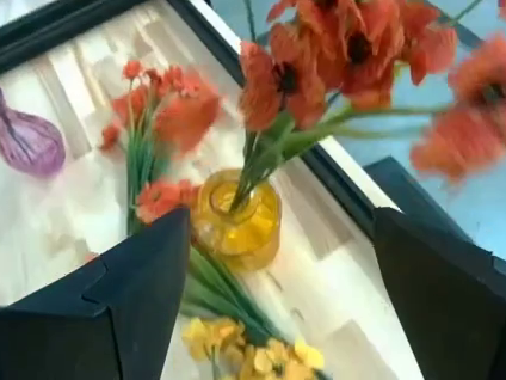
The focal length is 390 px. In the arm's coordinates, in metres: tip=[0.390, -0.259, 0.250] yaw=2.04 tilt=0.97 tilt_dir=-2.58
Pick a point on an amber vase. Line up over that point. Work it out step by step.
Amber vase: pixel (239, 234)
Where the gripper would land: (308, 351)
Error right in the image ≈ -0.044 m
Error up in the image ≈ 0.070 m
Image right, in the arm's axes = (cos(yaw), sin(yaw)) = (cos(2.04), sin(2.04)) = (-0.452, 0.892)
Image up, in the arm's axes = (-sin(yaw), cos(yaw)) = (-0.892, -0.452)
Move = error right × image right + error up × image up = -0.044 × (-0.452, 0.892) + 0.070 × (-0.892, -0.452) = (-0.043, -0.071) m
Goal = tip + move = (0.390, -0.259) + (-0.043, -0.071) = (0.347, -0.330) m
Length of the move = √((-0.043)² + (-0.071)²) = 0.083 m
Lined up before moving (within 0.02 m)? 0.083 ≥ 0.02, so no
